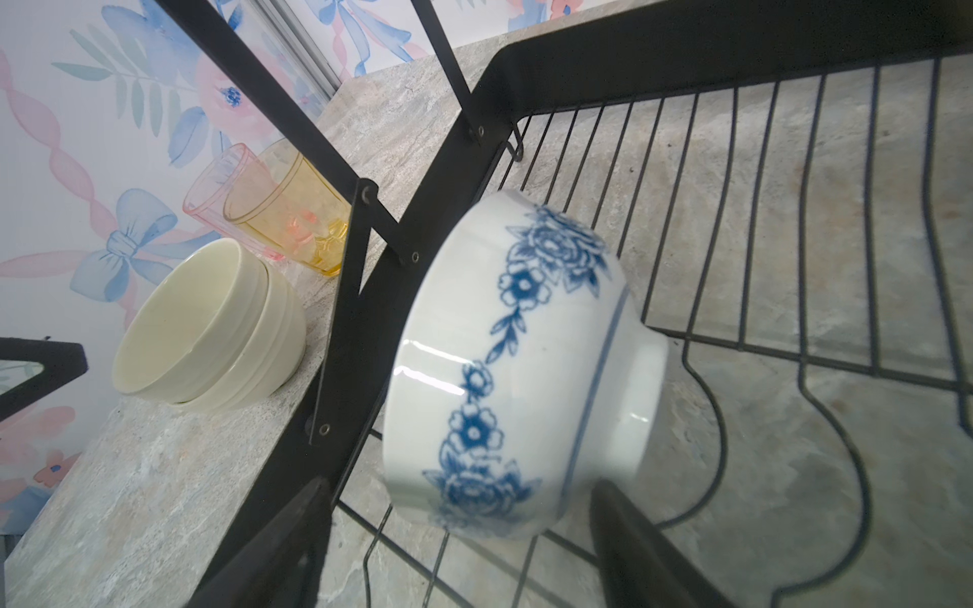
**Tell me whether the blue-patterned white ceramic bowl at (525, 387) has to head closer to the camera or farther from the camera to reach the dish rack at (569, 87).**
farther

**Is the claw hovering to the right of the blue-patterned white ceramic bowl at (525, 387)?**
no

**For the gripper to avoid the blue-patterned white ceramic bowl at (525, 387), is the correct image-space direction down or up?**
down

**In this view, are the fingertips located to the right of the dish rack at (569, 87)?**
no

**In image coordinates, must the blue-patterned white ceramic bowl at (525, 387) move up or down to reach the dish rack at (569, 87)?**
up

